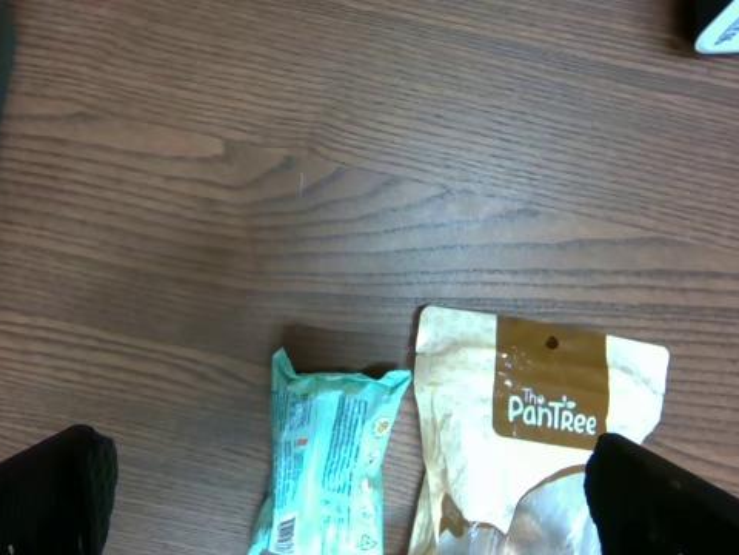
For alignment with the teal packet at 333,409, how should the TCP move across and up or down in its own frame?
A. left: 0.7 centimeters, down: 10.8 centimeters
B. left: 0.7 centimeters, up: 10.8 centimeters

A

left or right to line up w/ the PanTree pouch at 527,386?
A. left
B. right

B

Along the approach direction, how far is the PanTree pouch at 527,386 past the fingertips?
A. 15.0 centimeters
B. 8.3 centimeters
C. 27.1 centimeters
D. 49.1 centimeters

A

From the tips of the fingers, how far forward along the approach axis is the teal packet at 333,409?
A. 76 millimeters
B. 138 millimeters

B

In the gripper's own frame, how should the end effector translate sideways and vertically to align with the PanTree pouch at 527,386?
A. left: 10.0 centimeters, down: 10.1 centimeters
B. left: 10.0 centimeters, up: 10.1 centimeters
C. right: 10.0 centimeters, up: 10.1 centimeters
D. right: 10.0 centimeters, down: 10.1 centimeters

D

